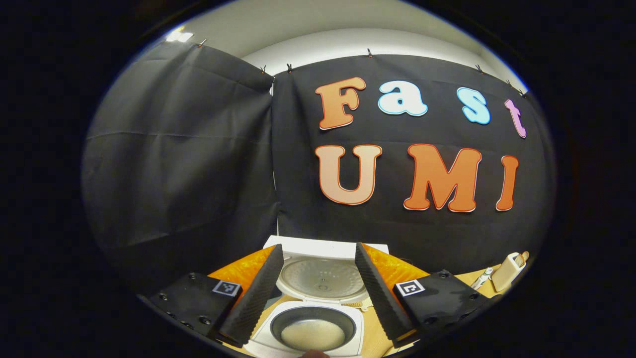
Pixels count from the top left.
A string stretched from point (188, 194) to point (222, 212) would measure 20.2 cm.
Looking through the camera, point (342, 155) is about 74.0 cm away.
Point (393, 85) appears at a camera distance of 57.2 cm.
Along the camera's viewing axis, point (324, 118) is 78.4 cm out.
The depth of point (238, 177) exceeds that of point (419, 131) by 17.4 cm.
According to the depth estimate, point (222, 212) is 61.8 cm from the camera.
